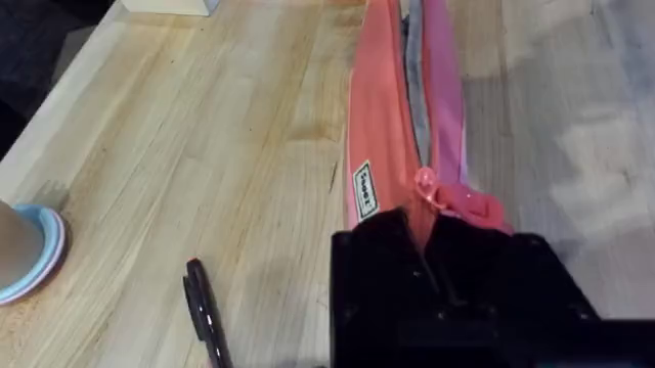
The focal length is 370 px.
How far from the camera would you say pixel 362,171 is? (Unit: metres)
Along the camera's viewing axis, pixel 362,171 is 0.220 metres out.
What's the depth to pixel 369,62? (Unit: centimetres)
Measured from the camera, pixel 369,62 is 23.1 centimetres away.
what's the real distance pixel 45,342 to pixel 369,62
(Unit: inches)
Going straight from pixel 45,342 to pixel 369,62 covers 11.3 inches.
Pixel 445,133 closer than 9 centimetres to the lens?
no
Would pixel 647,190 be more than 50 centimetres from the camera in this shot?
no
